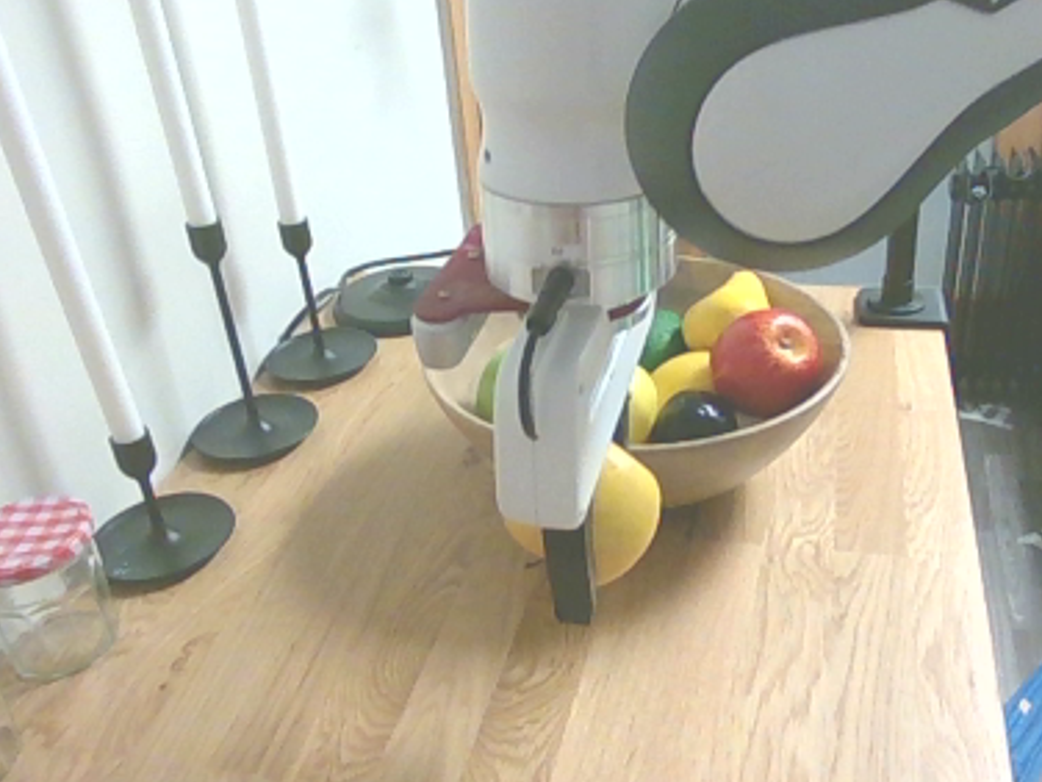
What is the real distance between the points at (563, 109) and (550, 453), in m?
0.134
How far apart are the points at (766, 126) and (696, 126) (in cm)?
2.1
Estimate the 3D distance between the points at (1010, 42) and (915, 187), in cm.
4.8
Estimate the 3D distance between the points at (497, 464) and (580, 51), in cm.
16.4
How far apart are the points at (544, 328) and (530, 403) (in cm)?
2.9
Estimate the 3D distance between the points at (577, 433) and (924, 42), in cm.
19.5
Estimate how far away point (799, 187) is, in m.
0.333
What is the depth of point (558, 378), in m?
0.429
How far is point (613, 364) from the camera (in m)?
0.501
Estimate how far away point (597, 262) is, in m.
0.455
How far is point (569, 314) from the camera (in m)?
0.462
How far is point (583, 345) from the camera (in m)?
0.441
